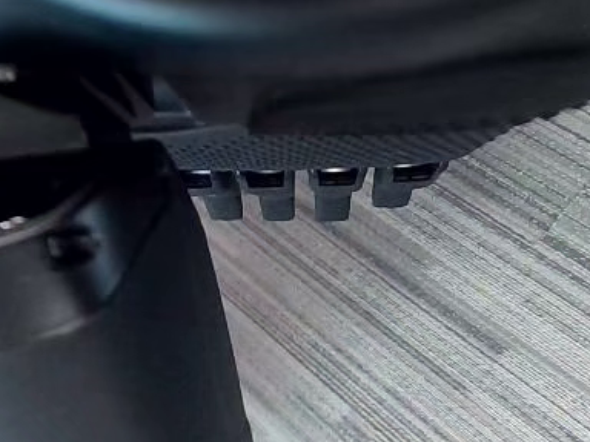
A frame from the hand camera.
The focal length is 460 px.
Input: The point at x=518, y=278 — depth?
Output: I'd estimate 551 millimeters.
Input: What's the camera depth reading for the point at x=421, y=174?
Output: The depth is 120 millimeters.
Input: Any idea how far the point at x=523, y=0 is from the point at x=518, y=278?
Output: Looks like 569 millimeters.
Input: What's the depth of the point at x=318, y=375 in this frame?
Output: Roughly 665 millimeters.
Input: Of the two, the point at x=523, y=0 and the point at x=535, y=416, which is closest to the camera?
Output: It's the point at x=523, y=0.
Input: Say which is more distant from the camera: the point at x=412, y=384 or the point at x=243, y=241.
Output: That would be the point at x=243, y=241.
Input: In the actual world, the point at x=243, y=241 is how far from the point at x=318, y=375?
Output: Roughly 237 millimeters in a straight line.
Input: What's the as-the-crow-flies distance from the point at x=421, y=174 to the point at x=535, y=416?
Output: 545 millimeters
